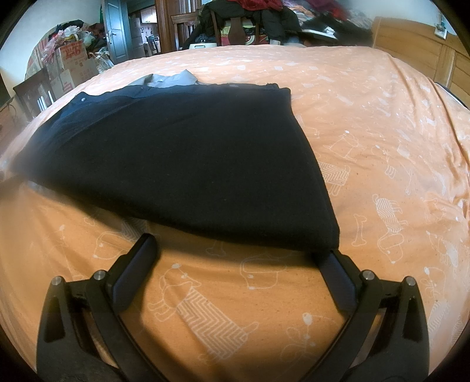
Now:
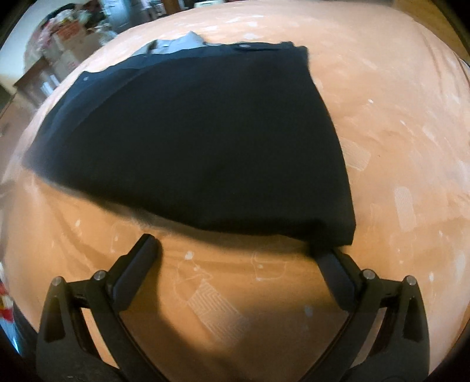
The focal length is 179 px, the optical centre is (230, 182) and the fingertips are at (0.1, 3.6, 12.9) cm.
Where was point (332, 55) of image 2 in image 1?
[311, 95]
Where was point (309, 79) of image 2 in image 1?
[291, 115]
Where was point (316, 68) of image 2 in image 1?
[297, 106]
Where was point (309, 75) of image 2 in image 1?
[292, 112]
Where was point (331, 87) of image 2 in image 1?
[310, 122]
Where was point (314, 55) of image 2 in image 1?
[296, 96]
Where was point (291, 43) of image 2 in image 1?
[275, 85]
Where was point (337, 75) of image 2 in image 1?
[316, 111]
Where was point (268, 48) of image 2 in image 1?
[255, 89]
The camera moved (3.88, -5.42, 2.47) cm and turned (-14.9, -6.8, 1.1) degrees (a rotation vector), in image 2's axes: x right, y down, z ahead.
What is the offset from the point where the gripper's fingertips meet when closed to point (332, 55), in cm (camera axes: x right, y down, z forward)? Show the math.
In image 1: (311, 95)
Lens distortion: too large to triangulate
Depth by eye ≈ 17.1 cm
Right of the camera ≈ 14.2 cm
Down from the camera ≈ -17.7 cm
Offset = (right, down, depth) - fingertips = (14.2, -17.7, 17.1) - (0.1, 3.6, 12.9) = (14.1, -21.3, 4.2) cm
Between the fingers? no
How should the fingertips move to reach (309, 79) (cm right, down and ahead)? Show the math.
In image 1: (291, 115)
Lens distortion: too large to triangulate
Depth by eye ≈ 14.1 cm
Right of the camera ≈ 7.7 cm
Down from the camera ≈ -10.1 cm
Offset = (right, down, depth) - fingertips = (7.7, -10.1, 14.1) - (0.1, 3.6, 12.9) = (7.6, -13.7, 1.2) cm
Between the fingers? no
